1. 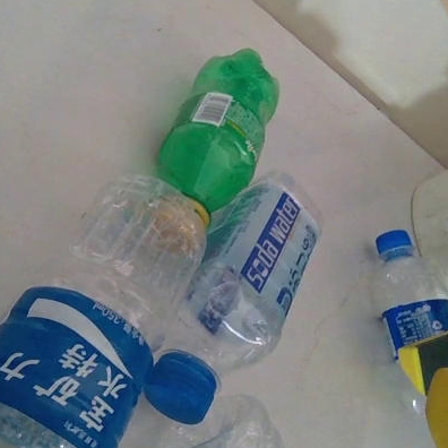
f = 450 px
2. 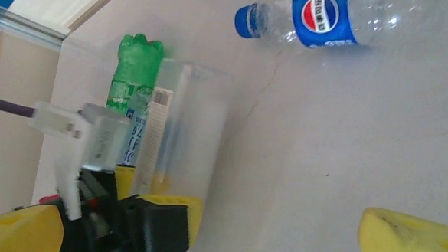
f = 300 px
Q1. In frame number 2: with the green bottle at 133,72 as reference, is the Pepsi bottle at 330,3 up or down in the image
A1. up

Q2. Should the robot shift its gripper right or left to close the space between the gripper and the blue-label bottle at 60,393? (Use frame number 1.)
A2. left

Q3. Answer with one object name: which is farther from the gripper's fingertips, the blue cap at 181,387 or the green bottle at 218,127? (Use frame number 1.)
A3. the green bottle

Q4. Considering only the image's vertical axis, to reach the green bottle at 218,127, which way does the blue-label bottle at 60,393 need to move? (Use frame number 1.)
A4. up

